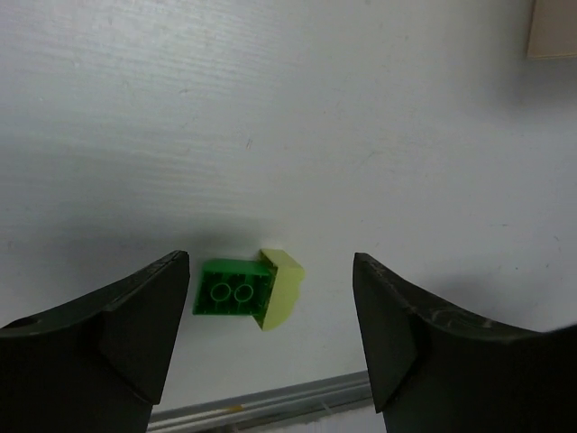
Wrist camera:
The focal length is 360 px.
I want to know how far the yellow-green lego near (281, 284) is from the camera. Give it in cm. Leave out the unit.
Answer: 23.2
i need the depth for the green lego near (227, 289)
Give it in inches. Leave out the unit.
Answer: 9.0
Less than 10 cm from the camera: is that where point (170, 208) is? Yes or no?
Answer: No
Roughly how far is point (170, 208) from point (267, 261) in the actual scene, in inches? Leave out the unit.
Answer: 2.9
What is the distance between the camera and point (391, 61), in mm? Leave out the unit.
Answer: 252
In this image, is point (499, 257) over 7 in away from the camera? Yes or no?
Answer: Yes
